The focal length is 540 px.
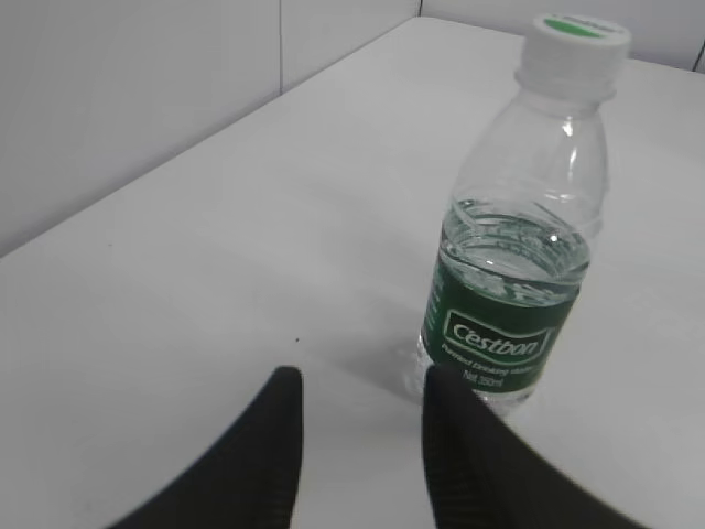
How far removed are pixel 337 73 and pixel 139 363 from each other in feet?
1.45

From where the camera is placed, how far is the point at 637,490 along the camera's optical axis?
248mm

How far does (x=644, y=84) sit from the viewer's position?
678 millimetres

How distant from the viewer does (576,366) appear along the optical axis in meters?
0.30

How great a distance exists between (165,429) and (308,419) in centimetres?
6.6

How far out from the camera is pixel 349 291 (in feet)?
1.11

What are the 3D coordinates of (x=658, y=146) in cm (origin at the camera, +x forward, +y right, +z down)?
(53.9, 30.1, -9.8)

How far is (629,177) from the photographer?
1.578 ft

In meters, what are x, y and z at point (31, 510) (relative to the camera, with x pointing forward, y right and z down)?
(0.219, -0.129, 0.106)

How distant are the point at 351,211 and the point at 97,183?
0.600 feet

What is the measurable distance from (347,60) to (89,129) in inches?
14.59

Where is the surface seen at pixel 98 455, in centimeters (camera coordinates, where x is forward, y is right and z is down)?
(24.0, -11.2, 9.2)

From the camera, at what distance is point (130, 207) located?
0.39 meters

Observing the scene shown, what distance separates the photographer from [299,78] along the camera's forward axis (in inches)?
23.38

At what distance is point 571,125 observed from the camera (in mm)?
198

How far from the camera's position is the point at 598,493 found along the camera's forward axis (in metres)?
0.25

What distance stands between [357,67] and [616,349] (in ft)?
1.48

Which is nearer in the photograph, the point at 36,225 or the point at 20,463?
the point at 20,463

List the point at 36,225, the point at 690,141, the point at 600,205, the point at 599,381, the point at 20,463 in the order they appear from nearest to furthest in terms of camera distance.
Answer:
the point at 20,463, the point at 599,381, the point at 36,225, the point at 600,205, the point at 690,141

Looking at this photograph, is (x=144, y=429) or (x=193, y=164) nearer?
(x=144, y=429)

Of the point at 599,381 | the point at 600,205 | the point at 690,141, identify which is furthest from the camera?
the point at 690,141

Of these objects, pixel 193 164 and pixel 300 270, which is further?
pixel 193 164

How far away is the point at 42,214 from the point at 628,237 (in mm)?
410
